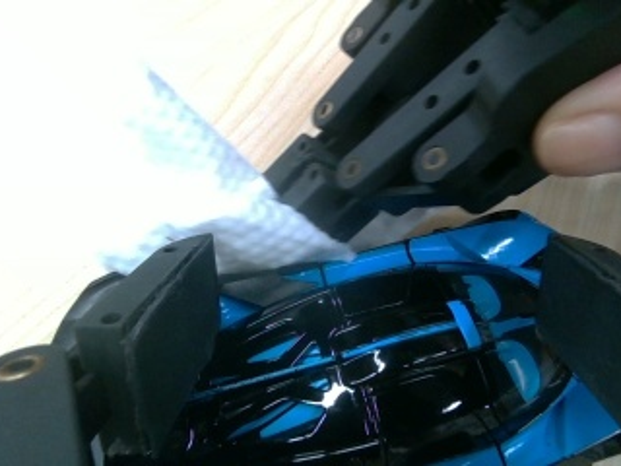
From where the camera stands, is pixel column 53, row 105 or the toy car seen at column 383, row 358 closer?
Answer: Looks like the toy car seen at column 383, row 358.
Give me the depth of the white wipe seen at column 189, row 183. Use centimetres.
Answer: It's about 10.7 centimetres away.
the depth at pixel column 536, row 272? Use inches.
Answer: Pixel column 536, row 272 sits about 4.4 inches away.
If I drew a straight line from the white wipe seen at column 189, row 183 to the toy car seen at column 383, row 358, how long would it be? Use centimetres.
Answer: ~6.3 centimetres
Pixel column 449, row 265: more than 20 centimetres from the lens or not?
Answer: no
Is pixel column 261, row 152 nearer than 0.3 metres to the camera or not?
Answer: yes
